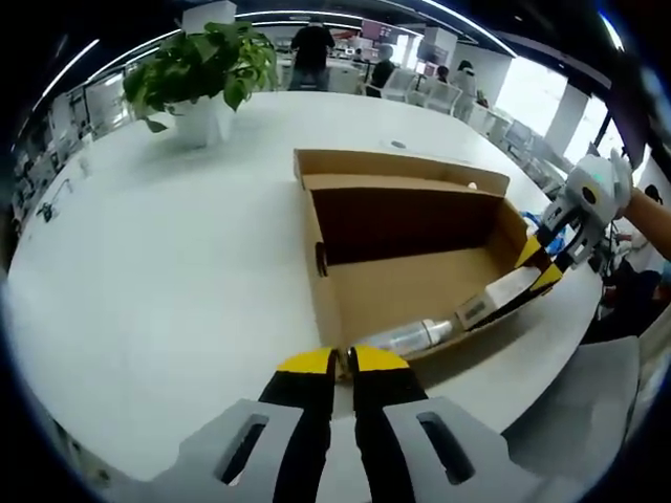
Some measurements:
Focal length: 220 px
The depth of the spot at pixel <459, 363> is 19.4 cm.
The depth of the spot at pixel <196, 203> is 28.0 cm.
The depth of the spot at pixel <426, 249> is 28.8 cm.
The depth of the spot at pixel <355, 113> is 63.6 cm.
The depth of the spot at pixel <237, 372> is 16.0 cm.
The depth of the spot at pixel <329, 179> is 30.9 cm.
